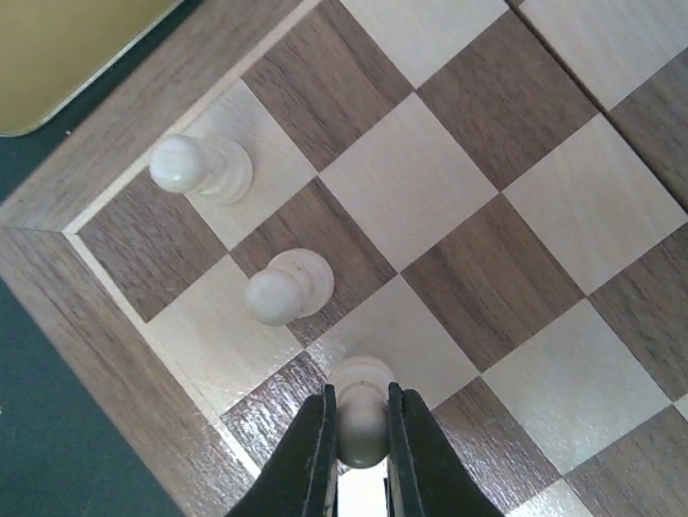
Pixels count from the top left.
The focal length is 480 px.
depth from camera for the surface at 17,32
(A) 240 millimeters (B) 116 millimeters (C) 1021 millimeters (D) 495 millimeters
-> B
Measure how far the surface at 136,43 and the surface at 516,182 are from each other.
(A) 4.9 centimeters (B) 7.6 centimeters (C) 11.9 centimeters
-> C
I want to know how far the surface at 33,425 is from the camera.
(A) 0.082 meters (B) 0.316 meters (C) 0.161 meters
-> C
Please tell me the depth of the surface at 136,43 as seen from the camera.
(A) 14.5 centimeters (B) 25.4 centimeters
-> A
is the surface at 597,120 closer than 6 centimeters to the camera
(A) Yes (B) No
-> B
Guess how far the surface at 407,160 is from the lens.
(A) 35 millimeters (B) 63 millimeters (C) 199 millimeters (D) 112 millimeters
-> D
